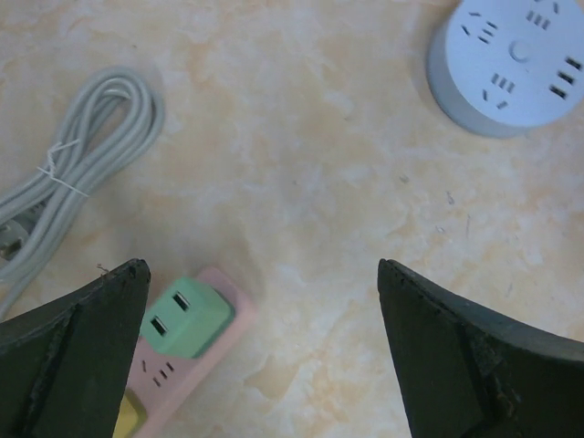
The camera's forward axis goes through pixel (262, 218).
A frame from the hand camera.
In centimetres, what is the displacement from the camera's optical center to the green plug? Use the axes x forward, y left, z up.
[21.0, 3.9, -5.1]
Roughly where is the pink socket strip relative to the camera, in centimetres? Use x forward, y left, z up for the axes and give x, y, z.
[25.1, 6.2, -10.1]
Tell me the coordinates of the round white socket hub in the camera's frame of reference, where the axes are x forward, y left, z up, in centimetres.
[27.3, -17.5, 11.3]
